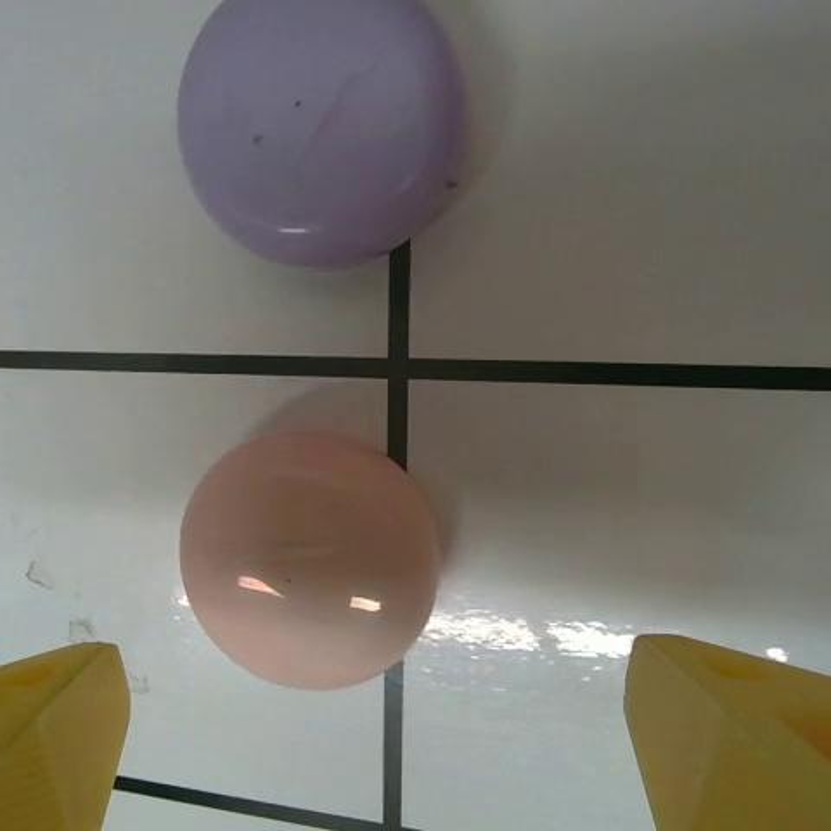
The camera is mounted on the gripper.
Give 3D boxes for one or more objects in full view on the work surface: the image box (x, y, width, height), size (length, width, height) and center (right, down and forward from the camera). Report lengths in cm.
- pink round case: [180, 435, 261, 256]; [4.6, 4.4, 2.0]; [-1.9, 2.7, 12.8] cm

